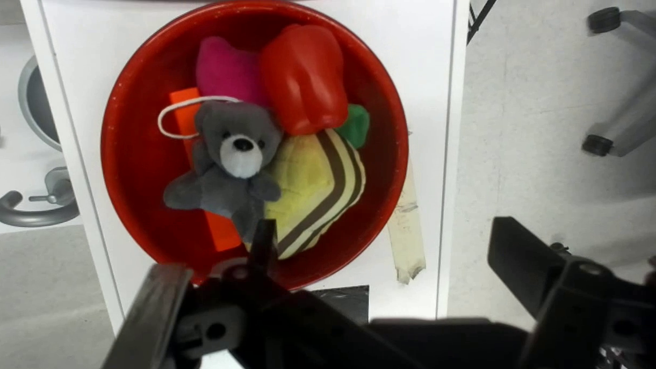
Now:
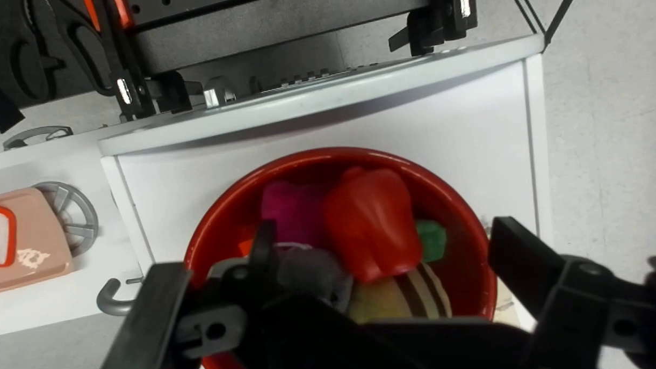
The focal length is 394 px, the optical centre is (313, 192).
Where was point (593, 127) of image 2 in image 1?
[502, 118]
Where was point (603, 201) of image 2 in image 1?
[501, 186]
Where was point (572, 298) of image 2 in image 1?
on the gripper
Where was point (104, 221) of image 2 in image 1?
[7, 131]
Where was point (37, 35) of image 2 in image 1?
out of view
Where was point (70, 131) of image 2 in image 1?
out of view
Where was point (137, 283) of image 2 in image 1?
[40, 203]
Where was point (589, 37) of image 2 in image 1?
[510, 35]
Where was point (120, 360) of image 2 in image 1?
on the gripper
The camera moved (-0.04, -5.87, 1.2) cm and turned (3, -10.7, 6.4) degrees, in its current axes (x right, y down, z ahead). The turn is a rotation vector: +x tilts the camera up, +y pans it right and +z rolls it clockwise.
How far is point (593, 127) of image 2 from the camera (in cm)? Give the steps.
Same point in image 1: (502, 118)
Lens distortion: small
With the camera's turn undone = (502, 118) rotated by (-3, 10.7, -6.4) degrees = (590, 105)
Shift in y = 105 - 127 = -22 px
Pixels from centre = 105 - 192 = -87 px
Depth = (focal length * move down - pixels from centre * move ahead) / shift = (394 * (-5.87) - (-87) * 1.2) / (-22) = (-2312.78 - (-104.4)) / (-22) = -2208.38 / (-22) = 100.4 cm
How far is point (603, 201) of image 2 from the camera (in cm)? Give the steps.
Same point in image 1: (501, 186)
Lens distortion: small
With the camera's turn undone = (501, 186) rotated by (-3, 10.7, -6.4) degrees = (600, 179)
Shift in y = 179 - 201 = -22 px
Pixels from centre = 179 - 192 = -13 px
Depth = (focal length * move down - pixels from centre * move ahead) / shift = (394 * (-5.87) - (-13) * 1.2) / (-22) = (-2312.78 - (-15.6)) / (-22) = -2297.18 / (-22) = 104.4 cm
